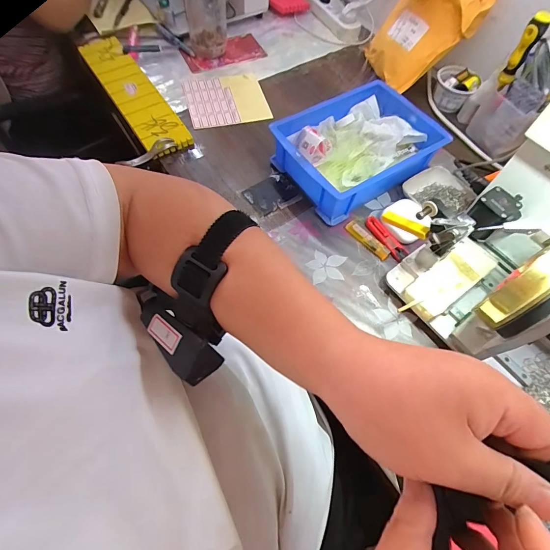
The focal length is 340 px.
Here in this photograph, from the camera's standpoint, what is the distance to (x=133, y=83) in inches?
27.93

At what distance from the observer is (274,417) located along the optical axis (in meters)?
0.315

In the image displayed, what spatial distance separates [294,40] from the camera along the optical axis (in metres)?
0.828

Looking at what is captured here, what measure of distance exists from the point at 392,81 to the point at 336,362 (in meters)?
0.730

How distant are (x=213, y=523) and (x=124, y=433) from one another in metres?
0.082

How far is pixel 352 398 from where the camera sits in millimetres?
178

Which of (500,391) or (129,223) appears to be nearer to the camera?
(500,391)

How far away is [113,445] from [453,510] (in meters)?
0.209

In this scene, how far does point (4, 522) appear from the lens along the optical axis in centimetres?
16.4

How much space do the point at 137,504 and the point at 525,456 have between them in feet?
0.717

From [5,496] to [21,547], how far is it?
0.083 feet

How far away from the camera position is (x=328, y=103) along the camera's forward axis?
59.7 cm

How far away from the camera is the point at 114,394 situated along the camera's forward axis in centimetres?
22.9

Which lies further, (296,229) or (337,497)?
(296,229)

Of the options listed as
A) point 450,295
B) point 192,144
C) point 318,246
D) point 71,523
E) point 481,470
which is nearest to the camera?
point 481,470

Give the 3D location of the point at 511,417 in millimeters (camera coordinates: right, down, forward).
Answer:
(113, 68, 165)

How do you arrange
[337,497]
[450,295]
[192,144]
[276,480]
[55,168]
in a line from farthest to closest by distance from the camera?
[192,144] → [450,295] → [337,497] → [276,480] → [55,168]

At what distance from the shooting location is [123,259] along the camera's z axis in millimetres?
279

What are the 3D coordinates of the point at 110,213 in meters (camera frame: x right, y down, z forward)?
(-0.121, -0.045, 0.254)

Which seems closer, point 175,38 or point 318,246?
point 318,246

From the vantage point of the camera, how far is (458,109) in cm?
68.0

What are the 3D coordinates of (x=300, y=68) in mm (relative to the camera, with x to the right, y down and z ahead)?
(59, -474, 791)

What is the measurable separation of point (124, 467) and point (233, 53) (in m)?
0.849
